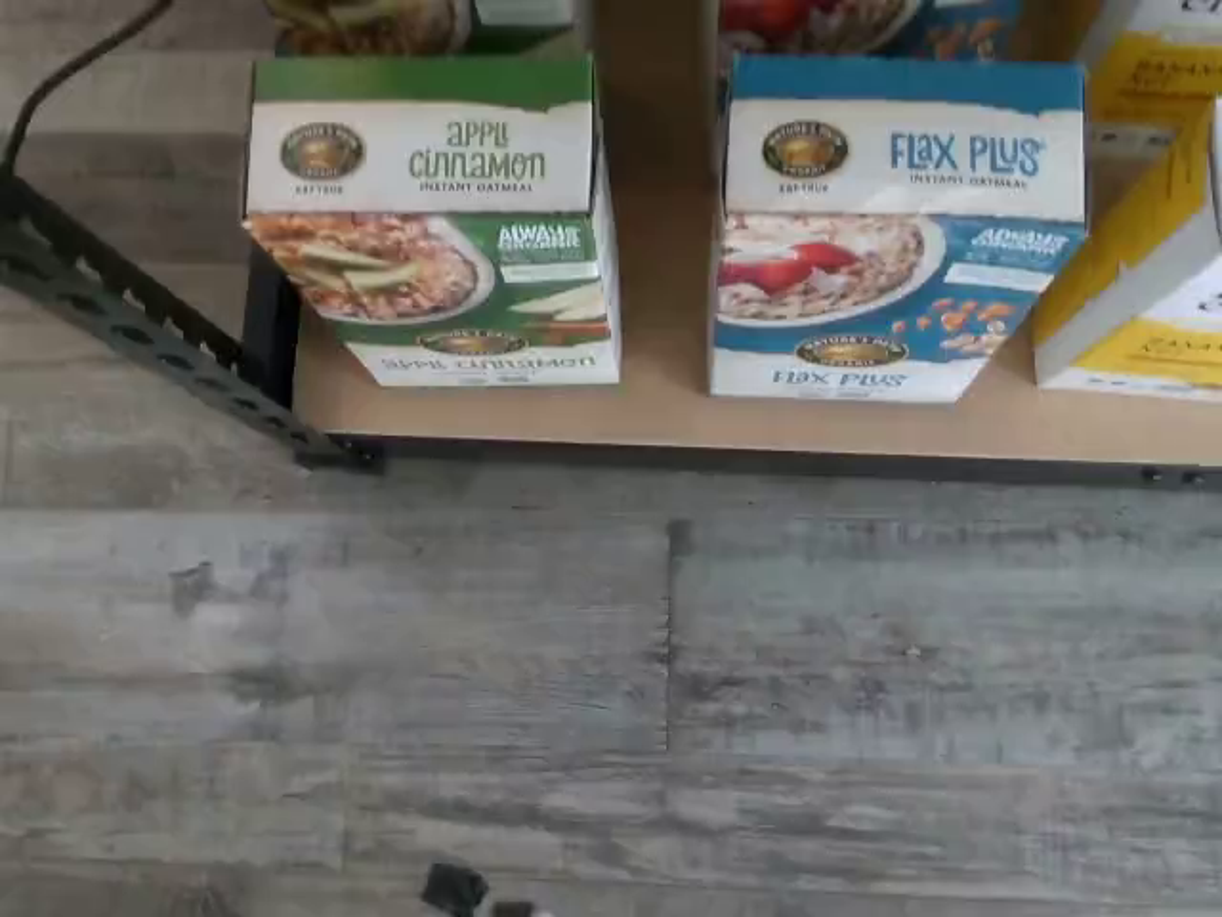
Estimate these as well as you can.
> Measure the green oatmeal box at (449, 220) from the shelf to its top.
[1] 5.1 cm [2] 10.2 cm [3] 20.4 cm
3
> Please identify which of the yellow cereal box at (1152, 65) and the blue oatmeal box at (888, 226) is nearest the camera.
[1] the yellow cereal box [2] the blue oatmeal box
2
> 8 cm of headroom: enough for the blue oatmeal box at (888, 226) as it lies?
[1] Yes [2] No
2
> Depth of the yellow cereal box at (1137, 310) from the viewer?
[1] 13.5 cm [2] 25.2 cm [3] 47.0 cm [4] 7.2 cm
3
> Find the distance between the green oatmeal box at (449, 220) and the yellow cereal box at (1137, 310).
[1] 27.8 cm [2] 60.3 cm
1
